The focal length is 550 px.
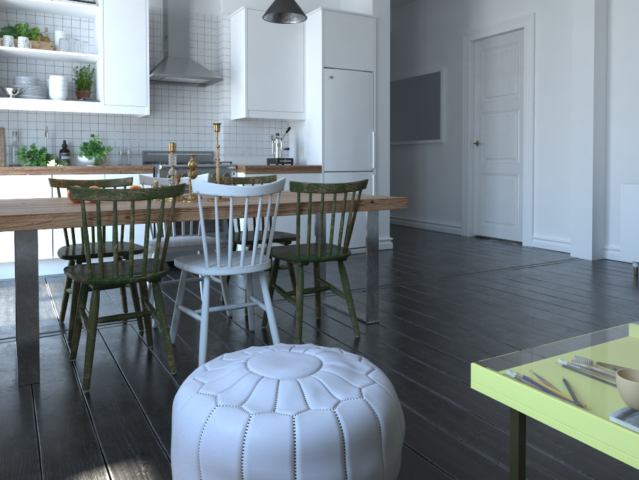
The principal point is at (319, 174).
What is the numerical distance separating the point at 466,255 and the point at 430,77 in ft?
9.08

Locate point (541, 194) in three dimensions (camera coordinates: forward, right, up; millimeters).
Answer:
(5757, 2331, -212)

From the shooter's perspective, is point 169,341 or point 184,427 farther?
point 169,341

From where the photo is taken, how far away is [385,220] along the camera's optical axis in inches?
225

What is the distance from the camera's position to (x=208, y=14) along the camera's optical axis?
553cm

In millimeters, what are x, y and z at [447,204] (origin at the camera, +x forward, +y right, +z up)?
(6999, 1625, -377)

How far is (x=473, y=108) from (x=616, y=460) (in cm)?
531

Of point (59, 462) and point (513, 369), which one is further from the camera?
point (513, 369)

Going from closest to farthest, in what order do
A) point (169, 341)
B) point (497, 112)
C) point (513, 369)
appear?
point (169, 341) < point (497, 112) < point (513, 369)

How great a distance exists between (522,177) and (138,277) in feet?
15.8

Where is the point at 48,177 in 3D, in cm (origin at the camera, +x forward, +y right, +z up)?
(439, -216, -2)

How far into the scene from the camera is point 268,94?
5.30 meters

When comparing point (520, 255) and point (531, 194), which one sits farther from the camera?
point (531, 194)

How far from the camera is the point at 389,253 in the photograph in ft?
17.9

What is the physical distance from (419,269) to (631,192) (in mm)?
1788

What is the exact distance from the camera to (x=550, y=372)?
7.33 m

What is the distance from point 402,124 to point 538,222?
8.36 ft

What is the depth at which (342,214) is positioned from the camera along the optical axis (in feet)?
9.11

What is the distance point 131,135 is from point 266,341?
3.06 meters

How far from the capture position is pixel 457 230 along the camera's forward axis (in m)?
6.81

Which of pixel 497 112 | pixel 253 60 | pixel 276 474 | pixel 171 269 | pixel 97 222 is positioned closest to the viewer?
pixel 276 474

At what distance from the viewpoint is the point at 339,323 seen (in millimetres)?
3122

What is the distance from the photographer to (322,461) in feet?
3.94
